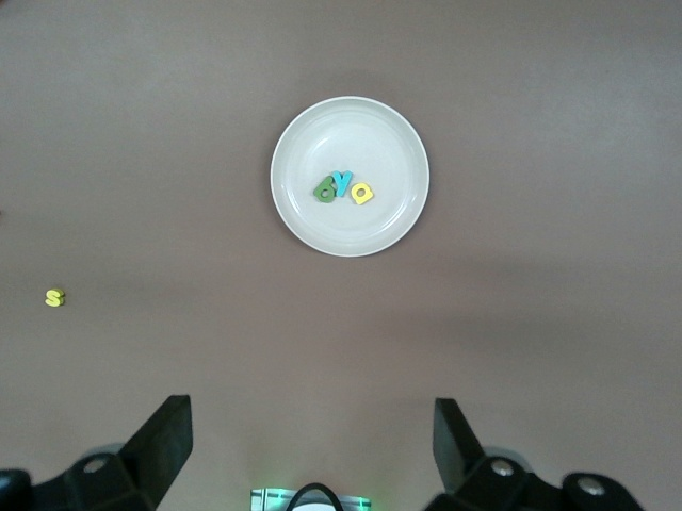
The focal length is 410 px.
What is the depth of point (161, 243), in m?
0.564
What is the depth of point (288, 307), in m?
0.585
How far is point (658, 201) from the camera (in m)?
0.542
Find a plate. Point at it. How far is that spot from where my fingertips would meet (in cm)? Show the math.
Where the fingertips would meet: pixel (316, 407), depth ≈ 16.4 cm
Plate: pixel (348, 133), depth ≈ 52.1 cm
Forward = object depth - fingertip depth = 52.1 - 16.4 = 35.7 cm
Right of the fingertips ≈ 1.7 cm
Down from the fingertips ≈ -21.6 cm
Total distance = √(forward² + right² + down²) = √(35.7² + 1.7² + (-21.6)²) = 41.8 cm
